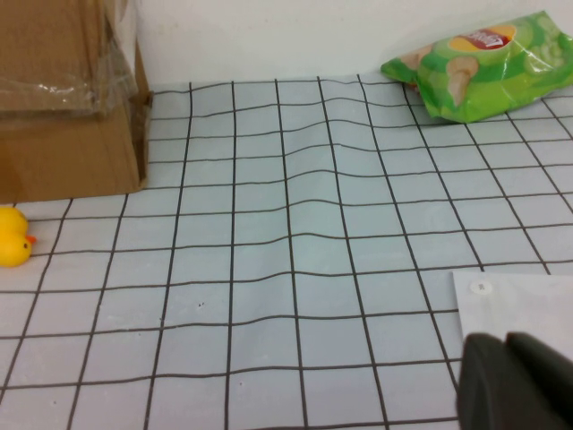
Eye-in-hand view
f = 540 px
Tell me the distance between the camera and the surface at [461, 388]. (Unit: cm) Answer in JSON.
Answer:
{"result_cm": 11.7}
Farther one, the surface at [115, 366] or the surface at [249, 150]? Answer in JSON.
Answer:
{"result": "surface at [249, 150]"}
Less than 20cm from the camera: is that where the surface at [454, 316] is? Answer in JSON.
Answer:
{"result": false}
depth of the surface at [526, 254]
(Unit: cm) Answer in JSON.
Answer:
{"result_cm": 46.0}
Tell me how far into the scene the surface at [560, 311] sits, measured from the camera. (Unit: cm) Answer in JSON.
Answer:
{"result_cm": 41.7}
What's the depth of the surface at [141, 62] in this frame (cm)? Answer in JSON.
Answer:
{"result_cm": 61.9}
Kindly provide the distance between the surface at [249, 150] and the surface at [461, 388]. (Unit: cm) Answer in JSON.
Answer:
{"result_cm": 47.2}
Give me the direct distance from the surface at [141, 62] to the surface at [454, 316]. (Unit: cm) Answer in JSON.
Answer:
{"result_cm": 43.7}
